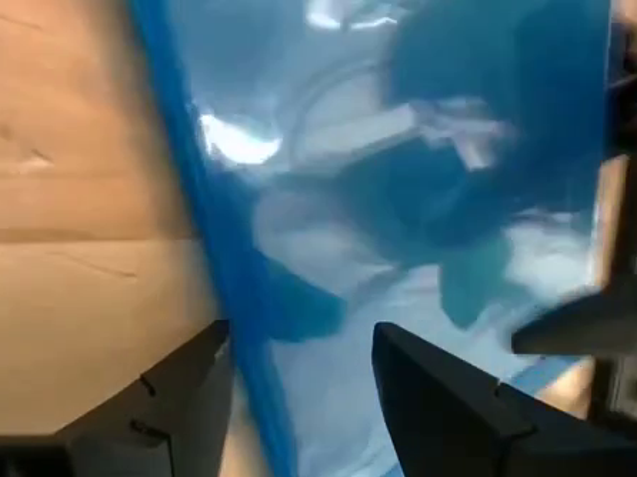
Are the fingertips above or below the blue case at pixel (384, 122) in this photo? below
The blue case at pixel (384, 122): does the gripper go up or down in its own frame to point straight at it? up
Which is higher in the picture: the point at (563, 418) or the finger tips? the finger tips
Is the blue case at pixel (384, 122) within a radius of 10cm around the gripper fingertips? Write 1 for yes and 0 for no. 1
